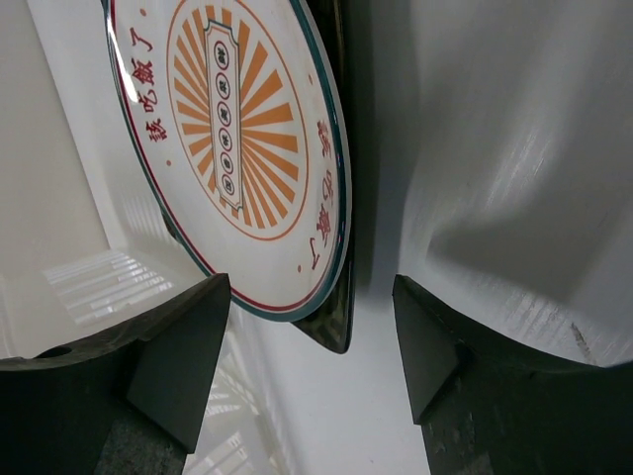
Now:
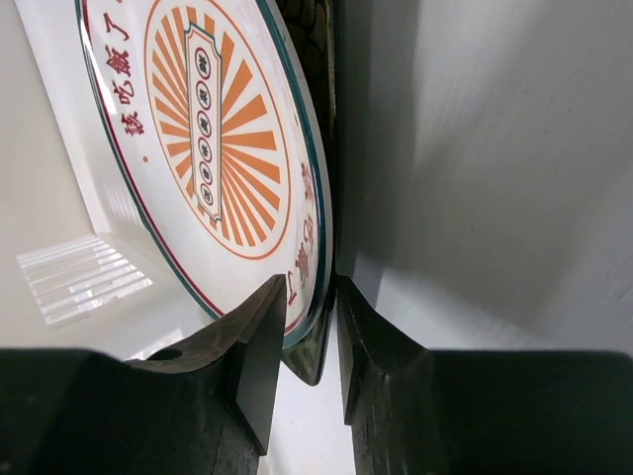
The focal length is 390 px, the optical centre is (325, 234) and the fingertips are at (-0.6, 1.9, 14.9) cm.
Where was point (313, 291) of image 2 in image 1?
[335, 246]
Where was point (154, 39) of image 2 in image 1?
[176, 44]
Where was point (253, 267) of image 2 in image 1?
[275, 248]
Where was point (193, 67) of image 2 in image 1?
[212, 62]
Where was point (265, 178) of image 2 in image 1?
[283, 151]
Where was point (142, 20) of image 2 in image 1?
[165, 29]
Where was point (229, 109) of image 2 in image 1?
[247, 92]
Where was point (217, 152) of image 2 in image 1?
[237, 139]
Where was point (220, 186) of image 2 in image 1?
[240, 172]
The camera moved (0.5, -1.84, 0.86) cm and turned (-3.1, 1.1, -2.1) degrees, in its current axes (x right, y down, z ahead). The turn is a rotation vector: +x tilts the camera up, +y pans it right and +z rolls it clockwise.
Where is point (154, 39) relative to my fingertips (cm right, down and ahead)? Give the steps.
Match in image 1: (176, 44)
Lens distortion: small
With the camera's turn undone = (176, 44) rotated by (3.1, -1.1, 2.1) degrees = (171, 10)
Parallax in y = 10 - 39 = -29 px
Pixels from centre = 10 - 234 = -224 px
Depth = (focal length × move down - pixels from centre × move ahead) / parallax = (390 × (-1.84) - (-224) × 0.86) / (-29) = (-717.6 - (-192.64)) / (-29) = -524.96 / (-29) = 18.1 cm
Right of the camera ≈ -8.0 cm
Down from the camera ≈ -9.2 cm
Offset = (right, down, depth) - fingertips = (-8.0, -9.2, 18.1) - (-0.6, 1.9, 14.9) = (-7.4, -11.1, 3.2) cm
Between the fingers? no
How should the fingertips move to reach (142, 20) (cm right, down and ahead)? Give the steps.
Match in image 1: (165, 29)
Lens distortion: small
With the camera's turn undone = (165, 29) rotated by (3.1, -1.1, 2.1) degrees = (159, -7)
Parallax in y = -7 - 20 = -27 px
Pixels from centre = -7 - 234 = -241 px
Depth = (focal length × move down - pixels from centre × move ahead) / parallax = (390 × (-1.84) - (-241) × 0.86) / (-27) = (-717.6 - (-207.26)) / (-27) = -510.34 / (-27) = 18.9 cm
Right of the camera ≈ -9.0 cm
Down from the camera ≈ -10.6 cm
Offset = (right, down, depth) - fingertips = (-9.0, -10.6, 18.9) - (-0.6, 1.9, 14.9) = (-8.4, -12.5, 4.0) cm
Between the fingers? no
